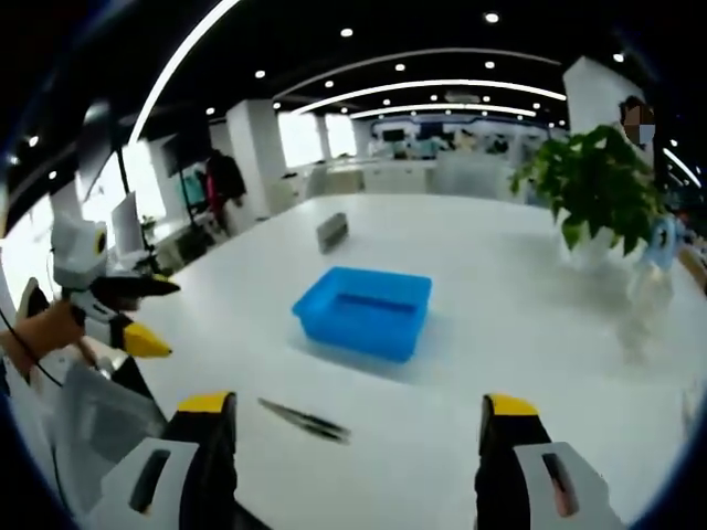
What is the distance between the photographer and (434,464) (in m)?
0.160

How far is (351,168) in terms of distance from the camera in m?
3.003

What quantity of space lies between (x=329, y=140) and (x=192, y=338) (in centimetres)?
590.6

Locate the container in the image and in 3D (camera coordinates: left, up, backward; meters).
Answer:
[363, 310], at (-0.011, -0.049, -0.371)

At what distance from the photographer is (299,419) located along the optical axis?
22.2cm

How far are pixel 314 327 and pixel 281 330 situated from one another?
78 millimetres

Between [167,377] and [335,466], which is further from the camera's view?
[167,377]

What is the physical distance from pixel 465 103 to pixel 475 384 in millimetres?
6039

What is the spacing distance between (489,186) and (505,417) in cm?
167.2

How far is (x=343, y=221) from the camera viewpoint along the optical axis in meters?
0.620

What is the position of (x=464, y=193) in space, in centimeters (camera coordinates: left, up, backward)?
(-73.5, 59.2, -140.7)

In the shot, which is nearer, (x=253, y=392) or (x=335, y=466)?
(x=335, y=466)

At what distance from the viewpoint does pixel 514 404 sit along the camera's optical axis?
8.0cm

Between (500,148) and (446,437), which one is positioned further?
(500,148)

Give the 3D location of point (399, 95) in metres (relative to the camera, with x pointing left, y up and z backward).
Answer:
(-1.012, 4.425, -4.256)

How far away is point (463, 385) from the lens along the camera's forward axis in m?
0.229

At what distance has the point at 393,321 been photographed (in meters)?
0.339

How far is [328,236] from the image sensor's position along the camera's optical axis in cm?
57.5
